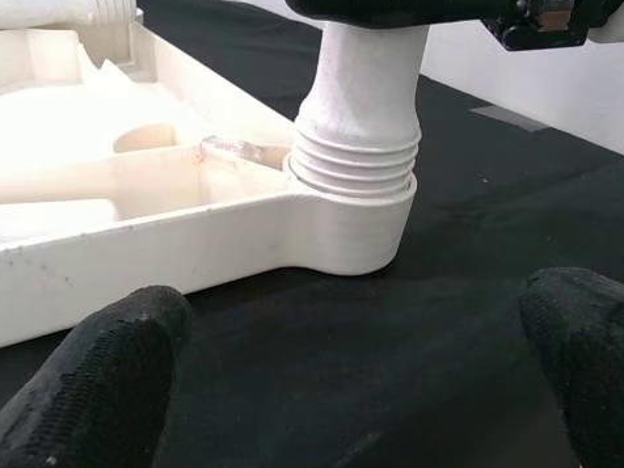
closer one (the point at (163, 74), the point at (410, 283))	The point at (410, 283).
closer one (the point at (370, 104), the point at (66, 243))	The point at (66, 243).
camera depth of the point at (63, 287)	16.7 cm.
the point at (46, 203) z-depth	19.0 cm.
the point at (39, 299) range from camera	16.6 cm.
